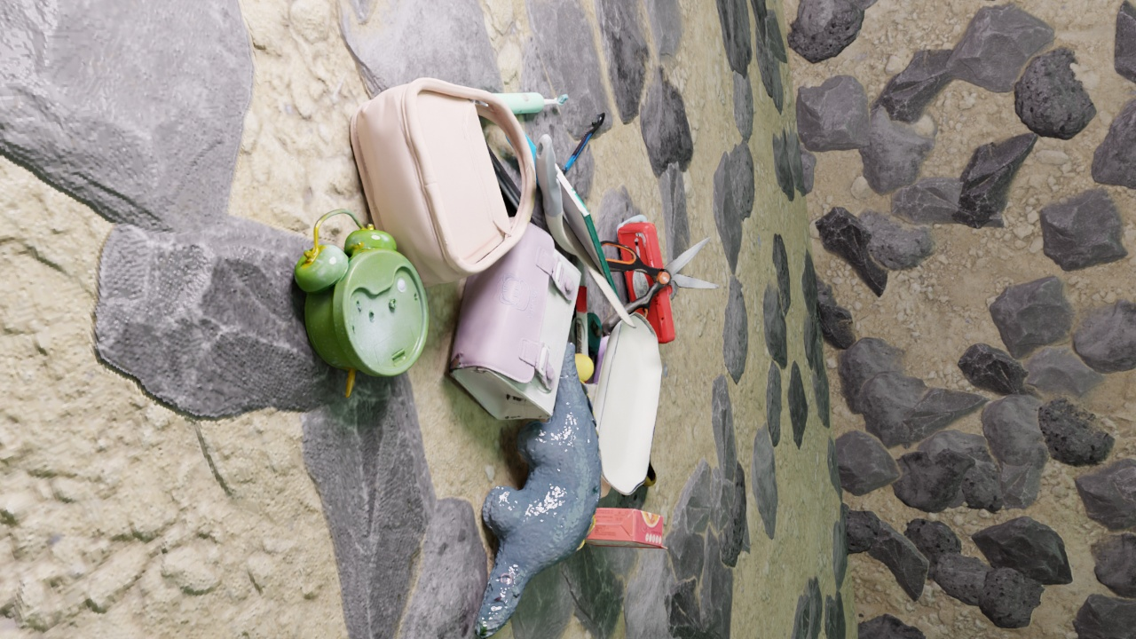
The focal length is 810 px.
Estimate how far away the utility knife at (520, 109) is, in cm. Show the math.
Edge pixels: (494, 93), (534, 159)
Physical size across the line of sight: about 9.7 cm
Size in the image = sqrt((534 - 494)^2 + (159 - 93)^2) = 77 px
Distance = focal length * physical size / size in the image = 810 * 9.7 / 77 = 102.0 cm
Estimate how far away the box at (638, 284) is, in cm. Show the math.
Edge pixels: (628, 219), (665, 344)
Physical size across the line of sight: about 21.5 cm
Size in the image = sqrt((665 - 628)^2 + (344 - 219)^2) = 130 px
Distance = focal length * physical size / size in the image = 810 * 21.5 / 130 = 134.0 cm
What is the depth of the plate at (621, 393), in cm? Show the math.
Edge pixels: (636, 313), (614, 489)
Physical size across the line of sight: about 25.6 cm
Size in the image = sqrt((636 - 614)^2 + (489 - 313)^2) = 177 px
Distance = focal length * physical size / size in the image = 810 * 25.6 / 177 = 117.2 cm
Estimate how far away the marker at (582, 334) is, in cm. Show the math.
Edge pixels: (579, 286), (587, 381)
Physical size across the line of sight: about 13.4 cm
Size in the image = sqrt((587 - 579)^2 + (381 - 286)^2) = 95 px
Distance = focal length * physical size / size in the image = 810 * 13.4 / 95 = 114.3 cm
